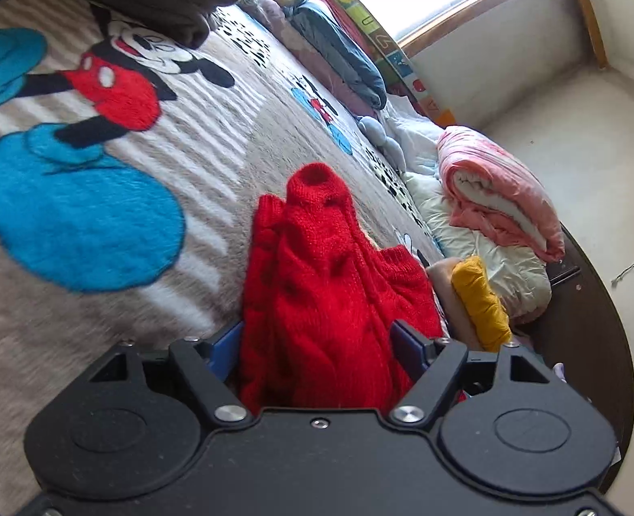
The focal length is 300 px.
Camera-to-spot at pixel x=540, y=153 range?
Answer:
134.7 cm.
Camera-to-spot at pixel x=412, y=189 range?
Answer:
104.3 cm.
Camera-to-spot at pixel x=208, y=73 range?
Answer:
26.8 cm.
